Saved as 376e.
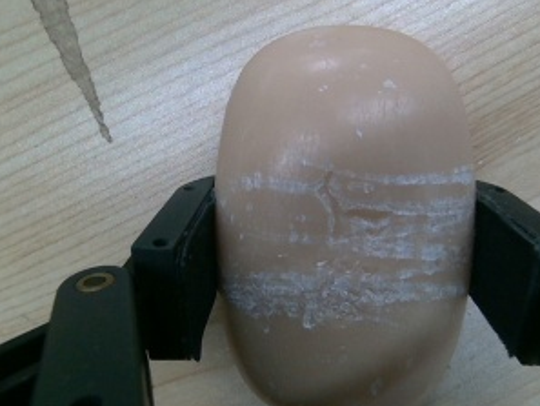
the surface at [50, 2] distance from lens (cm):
10.4
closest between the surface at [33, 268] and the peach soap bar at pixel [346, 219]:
peach soap bar at pixel [346, 219]
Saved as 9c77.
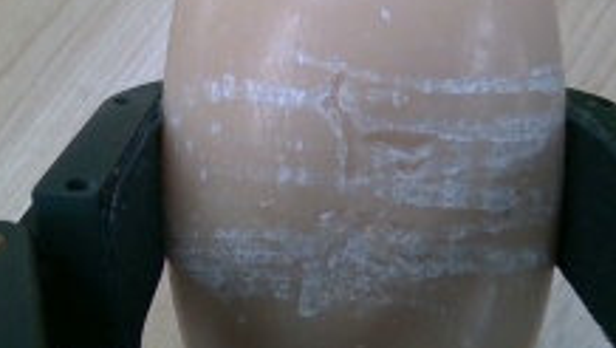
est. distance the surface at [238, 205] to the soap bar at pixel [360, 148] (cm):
1.6
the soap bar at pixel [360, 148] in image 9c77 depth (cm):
7.3
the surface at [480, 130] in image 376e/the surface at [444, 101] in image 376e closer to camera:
surface at [444, 101] in image 376e
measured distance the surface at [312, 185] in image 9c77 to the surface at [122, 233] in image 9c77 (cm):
2.3
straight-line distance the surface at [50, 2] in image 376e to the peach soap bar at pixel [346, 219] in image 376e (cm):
9.4
